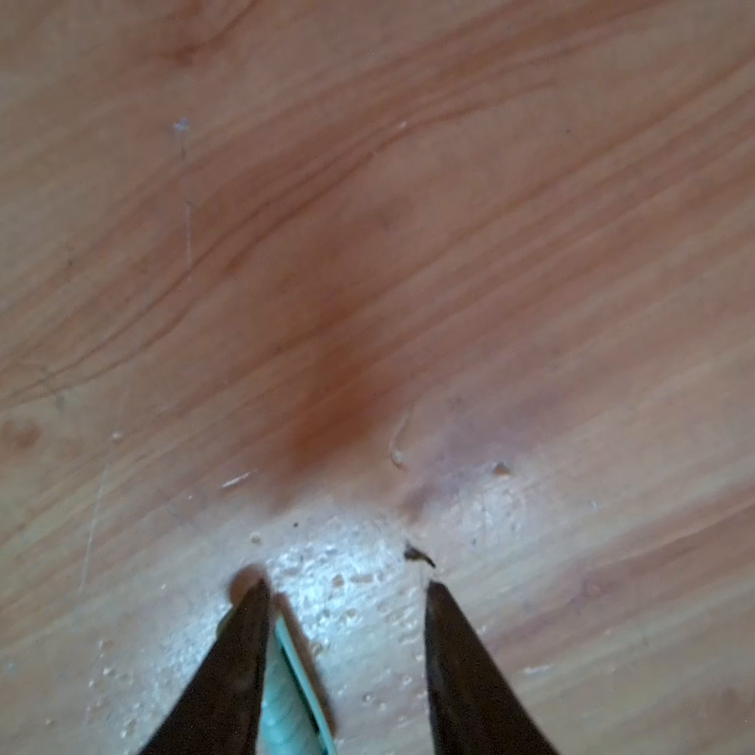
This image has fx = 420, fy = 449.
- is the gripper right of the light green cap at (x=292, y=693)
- yes
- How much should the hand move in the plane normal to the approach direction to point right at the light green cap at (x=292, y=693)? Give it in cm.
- left by 1.5 cm / down by 4.6 cm
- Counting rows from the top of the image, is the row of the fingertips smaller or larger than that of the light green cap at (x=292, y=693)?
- smaller
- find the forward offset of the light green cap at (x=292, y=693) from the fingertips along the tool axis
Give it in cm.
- around 0.8 cm
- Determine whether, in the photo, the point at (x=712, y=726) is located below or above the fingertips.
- below
